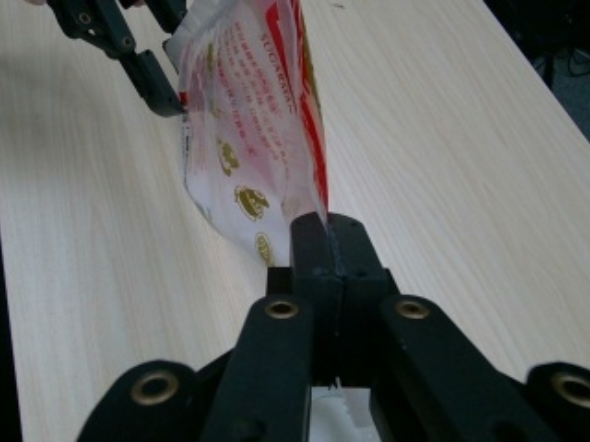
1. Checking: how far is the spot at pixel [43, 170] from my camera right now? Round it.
approx. 32 cm
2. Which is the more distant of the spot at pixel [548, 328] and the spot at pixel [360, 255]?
the spot at pixel [548, 328]
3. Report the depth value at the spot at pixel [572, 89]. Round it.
approx. 148 cm
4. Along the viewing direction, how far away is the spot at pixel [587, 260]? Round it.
approx. 40 cm
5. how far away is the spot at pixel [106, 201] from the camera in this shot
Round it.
approx. 32 cm
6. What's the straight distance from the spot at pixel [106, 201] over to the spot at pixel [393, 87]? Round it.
approx. 32 cm
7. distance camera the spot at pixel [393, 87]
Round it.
approx. 44 cm
